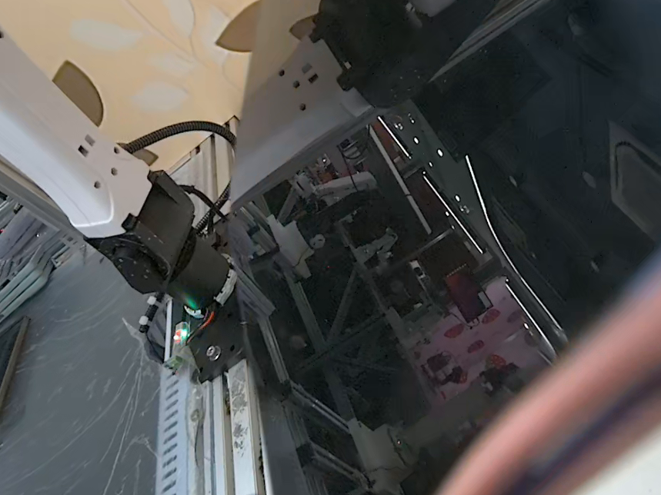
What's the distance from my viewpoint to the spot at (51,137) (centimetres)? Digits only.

38

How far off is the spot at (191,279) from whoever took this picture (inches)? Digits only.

20

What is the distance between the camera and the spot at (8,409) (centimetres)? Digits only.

72

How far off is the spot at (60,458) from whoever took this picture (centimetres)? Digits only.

59

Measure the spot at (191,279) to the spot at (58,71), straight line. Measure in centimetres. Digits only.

38

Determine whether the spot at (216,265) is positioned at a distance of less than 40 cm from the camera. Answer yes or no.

No

